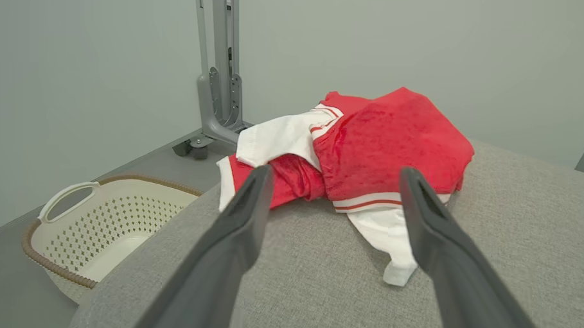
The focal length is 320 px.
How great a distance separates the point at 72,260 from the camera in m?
0.665

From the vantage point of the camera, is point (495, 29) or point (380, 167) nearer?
point (380, 167)

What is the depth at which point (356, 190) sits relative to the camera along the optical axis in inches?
10.77

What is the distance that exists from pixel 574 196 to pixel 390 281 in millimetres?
290

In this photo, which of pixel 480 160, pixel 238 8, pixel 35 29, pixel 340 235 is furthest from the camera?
pixel 238 8

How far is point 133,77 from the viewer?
29.88 inches

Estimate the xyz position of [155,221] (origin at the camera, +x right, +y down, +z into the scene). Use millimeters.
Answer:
(-293, 125, 709)

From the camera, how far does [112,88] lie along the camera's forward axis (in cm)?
72.9

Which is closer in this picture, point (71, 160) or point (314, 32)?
point (71, 160)

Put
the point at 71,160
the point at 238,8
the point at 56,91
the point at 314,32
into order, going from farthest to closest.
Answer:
1. the point at 238,8
2. the point at 314,32
3. the point at 71,160
4. the point at 56,91

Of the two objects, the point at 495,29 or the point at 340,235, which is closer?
the point at 340,235

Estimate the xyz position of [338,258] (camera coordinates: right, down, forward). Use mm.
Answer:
(39, 78, 256)

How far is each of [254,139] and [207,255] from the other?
26.1 centimetres

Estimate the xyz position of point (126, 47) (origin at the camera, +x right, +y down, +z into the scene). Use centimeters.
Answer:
(-36.3, -25.8, 72.0)

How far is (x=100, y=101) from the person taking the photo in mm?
717

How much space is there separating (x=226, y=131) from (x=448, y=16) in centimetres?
66.2

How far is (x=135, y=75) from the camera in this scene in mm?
759

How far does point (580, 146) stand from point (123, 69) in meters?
1.037

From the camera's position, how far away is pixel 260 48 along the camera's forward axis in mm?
936

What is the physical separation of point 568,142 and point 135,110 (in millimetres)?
1010

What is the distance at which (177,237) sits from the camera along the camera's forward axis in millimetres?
283

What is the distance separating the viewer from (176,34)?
80.9cm

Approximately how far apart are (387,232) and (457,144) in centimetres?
11.2
